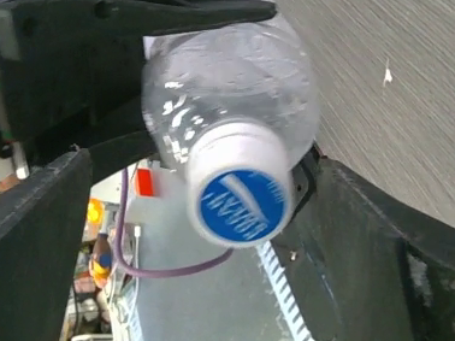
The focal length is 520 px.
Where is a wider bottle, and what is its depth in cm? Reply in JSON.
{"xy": [231, 92], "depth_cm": 18.3}
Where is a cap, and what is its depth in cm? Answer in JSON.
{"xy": [238, 164], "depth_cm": 14.1}
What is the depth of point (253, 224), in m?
0.149
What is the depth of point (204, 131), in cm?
16.7
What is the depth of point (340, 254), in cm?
11.6
